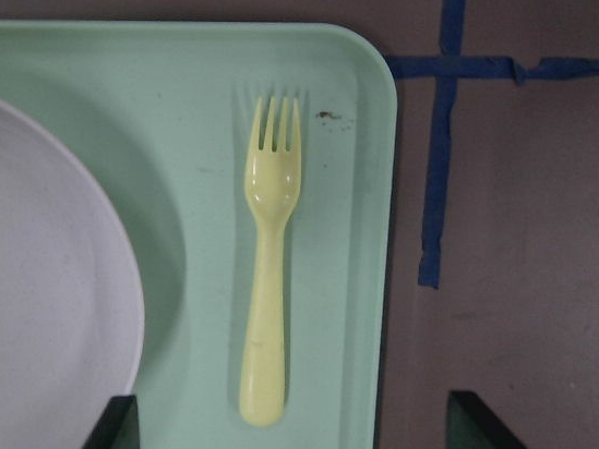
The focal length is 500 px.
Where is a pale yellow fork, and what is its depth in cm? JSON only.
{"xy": [273, 170], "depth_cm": 22.3}
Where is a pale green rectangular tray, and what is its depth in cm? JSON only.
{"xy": [148, 101], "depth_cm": 22.7}
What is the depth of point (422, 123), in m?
0.231
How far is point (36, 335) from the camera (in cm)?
24.4
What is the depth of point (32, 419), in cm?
25.3
